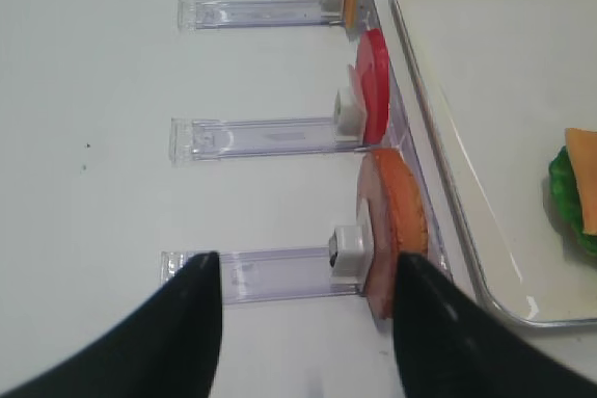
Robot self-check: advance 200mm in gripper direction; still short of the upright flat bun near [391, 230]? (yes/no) no
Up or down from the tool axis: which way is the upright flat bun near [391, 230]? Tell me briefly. Move the gripper down.
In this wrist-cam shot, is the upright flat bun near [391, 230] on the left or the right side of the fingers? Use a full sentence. Relative to my fingers, the upright flat bun near [391, 230] is on my right.
